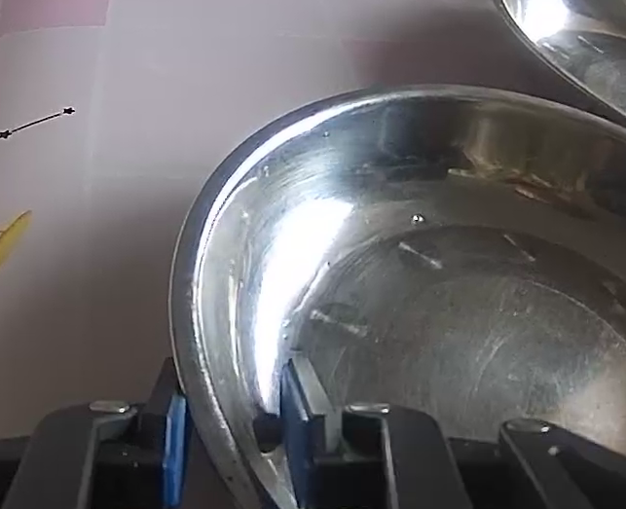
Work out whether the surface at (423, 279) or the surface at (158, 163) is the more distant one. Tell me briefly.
Farther: the surface at (158, 163)
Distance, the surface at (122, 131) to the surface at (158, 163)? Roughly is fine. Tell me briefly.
Roughly 22mm in a straight line.
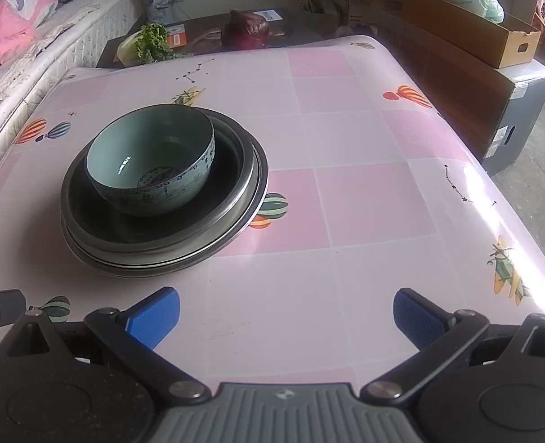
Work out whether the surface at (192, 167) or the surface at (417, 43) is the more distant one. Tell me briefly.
Farther: the surface at (417, 43)
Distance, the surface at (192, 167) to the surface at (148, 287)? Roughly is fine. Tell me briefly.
Roughly 104mm in a straight line.
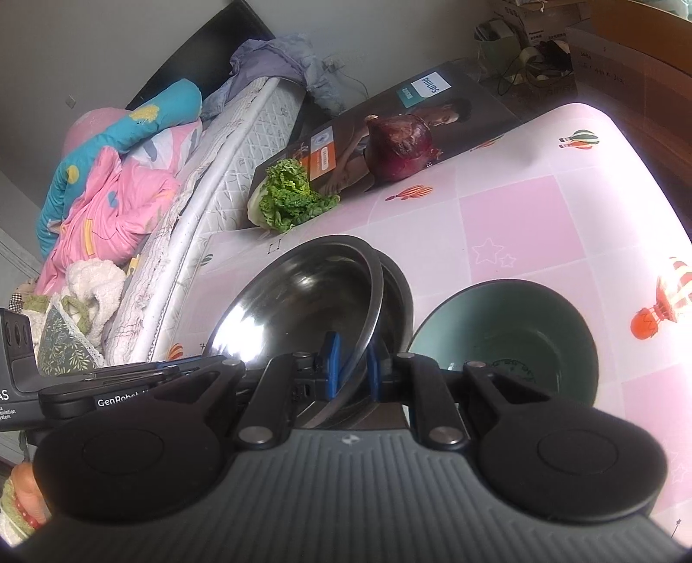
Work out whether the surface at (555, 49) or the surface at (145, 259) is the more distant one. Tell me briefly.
Farther: the surface at (555, 49)
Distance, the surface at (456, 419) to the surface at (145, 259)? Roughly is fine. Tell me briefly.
Roughly 711mm in a straight line.
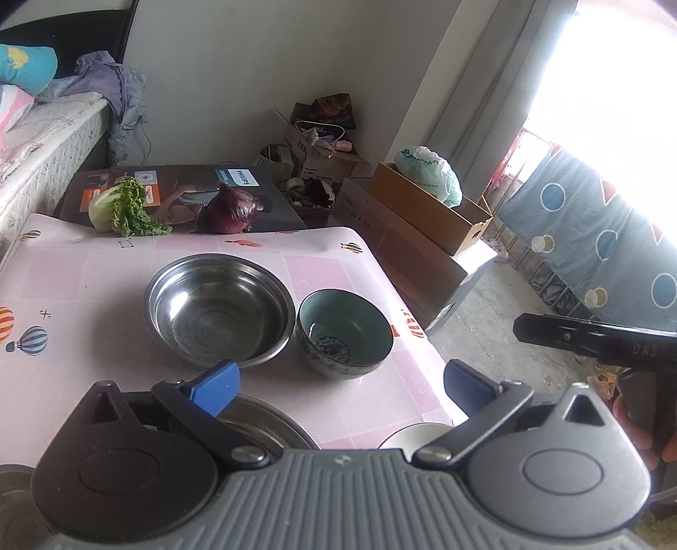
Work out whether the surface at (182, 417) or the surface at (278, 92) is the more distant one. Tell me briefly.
Farther: the surface at (278, 92)
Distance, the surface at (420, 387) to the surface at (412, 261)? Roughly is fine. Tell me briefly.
Roughly 669mm in a straight line.
